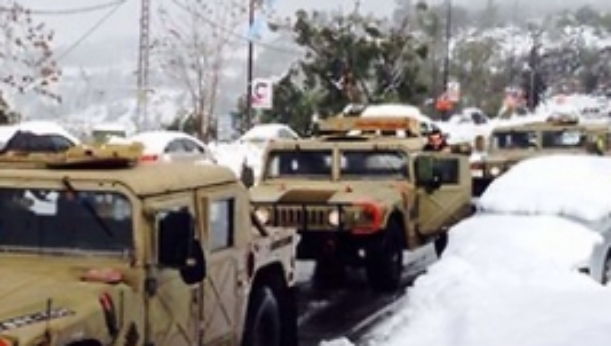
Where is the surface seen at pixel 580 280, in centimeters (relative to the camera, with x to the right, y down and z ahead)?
(245, 96, 1146)

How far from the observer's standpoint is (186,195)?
7.19 metres

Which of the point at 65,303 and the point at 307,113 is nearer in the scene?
the point at 65,303

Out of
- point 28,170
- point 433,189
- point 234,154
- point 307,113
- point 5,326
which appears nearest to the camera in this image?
point 5,326

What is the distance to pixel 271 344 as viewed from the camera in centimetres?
883

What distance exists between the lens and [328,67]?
145 feet

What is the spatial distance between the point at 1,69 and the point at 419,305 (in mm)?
29675

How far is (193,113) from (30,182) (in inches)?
1727

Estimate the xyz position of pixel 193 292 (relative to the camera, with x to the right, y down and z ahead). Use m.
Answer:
(-0.63, 0.67, 7.13)

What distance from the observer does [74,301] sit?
5.85 metres

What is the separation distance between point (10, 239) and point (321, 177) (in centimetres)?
805

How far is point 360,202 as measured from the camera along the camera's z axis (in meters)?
13.0

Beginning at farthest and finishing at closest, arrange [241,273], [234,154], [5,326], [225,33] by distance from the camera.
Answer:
[225,33], [234,154], [241,273], [5,326]

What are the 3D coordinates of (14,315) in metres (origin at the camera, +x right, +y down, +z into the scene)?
(-1.28, 0.62, 5.55)

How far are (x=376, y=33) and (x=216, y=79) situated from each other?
1068cm

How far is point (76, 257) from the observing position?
255 inches

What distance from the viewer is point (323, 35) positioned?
43.8 metres

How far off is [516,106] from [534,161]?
57588 millimetres

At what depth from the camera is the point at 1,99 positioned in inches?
1445

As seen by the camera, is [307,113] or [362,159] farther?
[307,113]

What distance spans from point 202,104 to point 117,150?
4303cm

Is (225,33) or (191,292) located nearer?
(191,292)

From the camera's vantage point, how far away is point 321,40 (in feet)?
144
